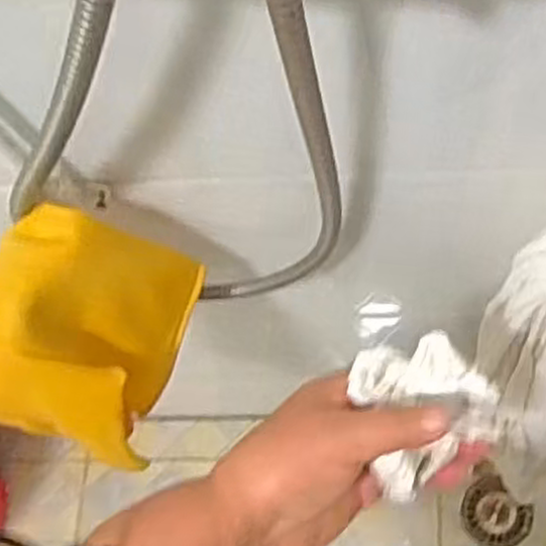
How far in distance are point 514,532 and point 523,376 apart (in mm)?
716

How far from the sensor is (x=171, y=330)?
591mm

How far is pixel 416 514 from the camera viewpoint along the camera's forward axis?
1192 millimetres

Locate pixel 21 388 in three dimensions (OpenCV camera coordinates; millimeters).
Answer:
(-153, 73, 519)

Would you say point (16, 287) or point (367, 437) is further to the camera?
point (16, 287)

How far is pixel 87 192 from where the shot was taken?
0.572 meters

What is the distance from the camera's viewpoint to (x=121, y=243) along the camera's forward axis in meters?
0.548

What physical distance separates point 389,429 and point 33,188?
26.2 centimetres

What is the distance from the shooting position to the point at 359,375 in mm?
378

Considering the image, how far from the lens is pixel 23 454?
1359 mm

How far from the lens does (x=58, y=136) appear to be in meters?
0.425

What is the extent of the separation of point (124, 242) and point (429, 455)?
0.261 meters

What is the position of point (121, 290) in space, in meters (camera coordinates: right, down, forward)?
(-0.099, 0.012, 0.552)

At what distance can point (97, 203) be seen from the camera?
0.576 m

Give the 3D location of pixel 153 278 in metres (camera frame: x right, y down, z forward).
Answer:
(-0.081, 0.004, 0.574)

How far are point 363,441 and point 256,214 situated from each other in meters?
0.395

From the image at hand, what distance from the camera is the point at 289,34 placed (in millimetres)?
323

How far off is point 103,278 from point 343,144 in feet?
0.599

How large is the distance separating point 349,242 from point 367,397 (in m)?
0.242
